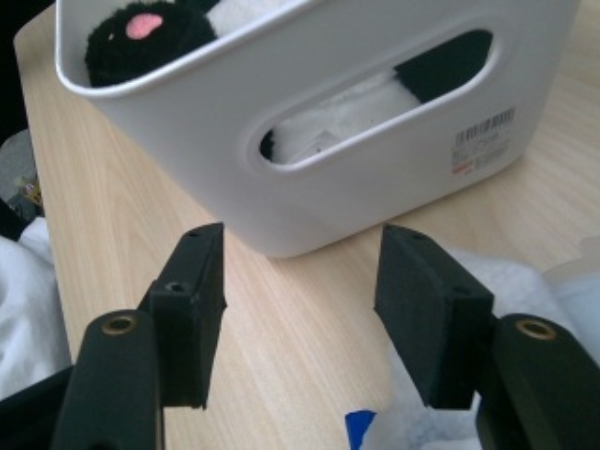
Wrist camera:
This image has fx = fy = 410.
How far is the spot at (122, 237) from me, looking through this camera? From the viewpoint of this photo, the spot at (122, 237) is 0.285 m away.
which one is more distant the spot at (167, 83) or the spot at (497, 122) Between the spot at (167, 83) and the spot at (497, 122), the one lying at greater depth is the spot at (497, 122).
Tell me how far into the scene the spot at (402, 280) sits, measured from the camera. From where the picture was taken, the spot at (402, 280) is about 0.091 m away.
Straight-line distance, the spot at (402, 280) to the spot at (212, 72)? The segment joining the spot at (402, 280) and the spot at (212, 72) has a length of 0.072 m.
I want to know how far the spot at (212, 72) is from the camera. The distance between the lens and the spot at (212, 72) is 0.108 m.
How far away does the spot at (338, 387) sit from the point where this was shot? Seen from the camera, the spot at (338, 387) lies at a depth of 0.198 m.
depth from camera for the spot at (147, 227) The spot at (147, 227) sits 0.282 m from the camera.
